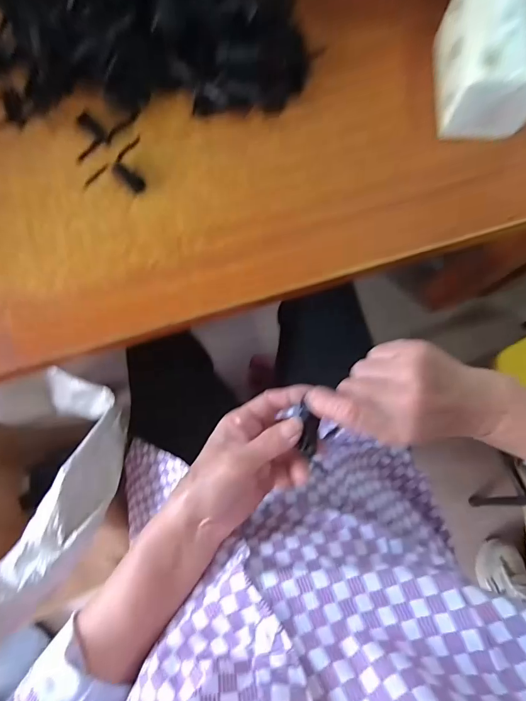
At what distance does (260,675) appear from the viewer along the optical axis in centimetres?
20.0

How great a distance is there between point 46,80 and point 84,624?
1.772 feet

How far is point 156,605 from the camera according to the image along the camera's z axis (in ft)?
0.850

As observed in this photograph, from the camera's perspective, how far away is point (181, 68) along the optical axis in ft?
1.400

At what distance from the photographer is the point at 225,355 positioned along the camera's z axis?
3.435 ft

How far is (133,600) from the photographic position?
0.257m

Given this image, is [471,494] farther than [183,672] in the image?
Yes

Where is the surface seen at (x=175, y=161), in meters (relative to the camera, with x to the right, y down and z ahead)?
(-0.103, -0.214, 0.431)

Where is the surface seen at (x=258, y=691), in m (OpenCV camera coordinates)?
(-0.003, 0.191, 0.191)

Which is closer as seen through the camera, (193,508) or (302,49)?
(193,508)

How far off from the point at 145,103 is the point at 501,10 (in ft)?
1.247

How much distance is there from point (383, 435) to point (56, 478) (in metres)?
0.351

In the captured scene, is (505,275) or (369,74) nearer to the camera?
(369,74)

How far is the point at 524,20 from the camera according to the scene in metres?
0.379

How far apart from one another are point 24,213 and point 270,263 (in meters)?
0.284

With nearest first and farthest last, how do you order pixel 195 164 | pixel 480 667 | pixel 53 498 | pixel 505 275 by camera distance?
pixel 480 667, pixel 53 498, pixel 195 164, pixel 505 275

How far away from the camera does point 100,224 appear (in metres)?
0.414

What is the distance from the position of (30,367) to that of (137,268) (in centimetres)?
15.6

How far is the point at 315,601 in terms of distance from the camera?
0.233 metres

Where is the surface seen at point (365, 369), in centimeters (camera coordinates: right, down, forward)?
(8.1, 1.7, 29.3)

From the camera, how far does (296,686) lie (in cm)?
19.5

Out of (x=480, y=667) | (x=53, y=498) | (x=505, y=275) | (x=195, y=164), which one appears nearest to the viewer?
(x=480, y=667)

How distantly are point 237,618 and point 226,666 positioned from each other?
0.027 m
